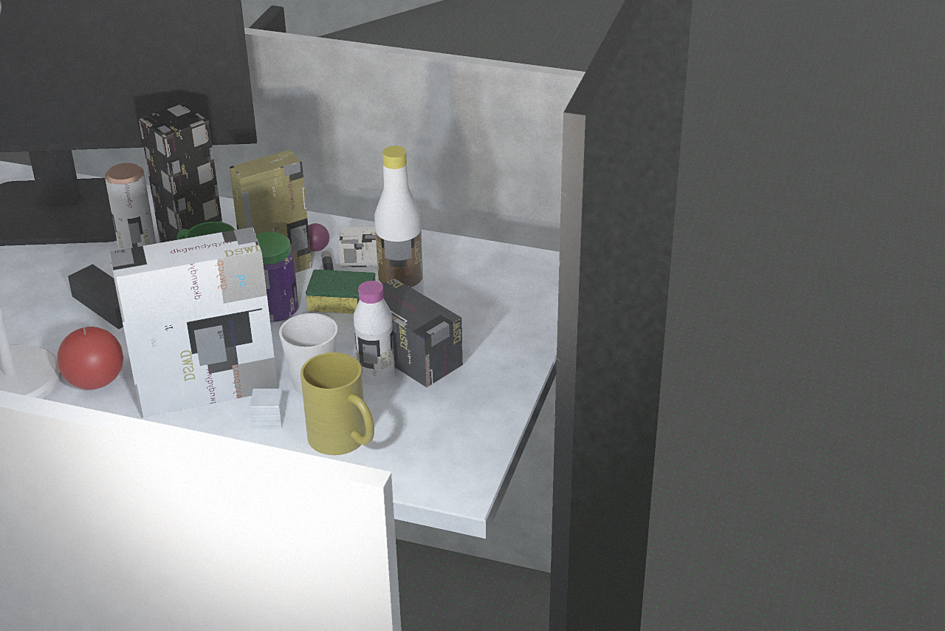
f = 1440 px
camera to the cube located at column 267, row 408 distance pls
About 5.6 ft.

Give me the range from the camera to the bottle located at column 373, row 335.
Roughly 5.8 ft from the viewpoint.

Depth of the jar located at column 278, row 275 from the viewer?
6.1 ft, roughly.

how far between the spot at column 335, row 414 and the spot at column 167, row 190
Best guess: 1.6 ft.

Tell me: the spot at column 813, row 559 or the spot at column 196, row 213, which is nearer the camera?
That would be the spot at column 196, row 213.

How far away does the sponge located at column 335, row 290 sit from the point where this was shot?
Somewhere near 6.3 ft.

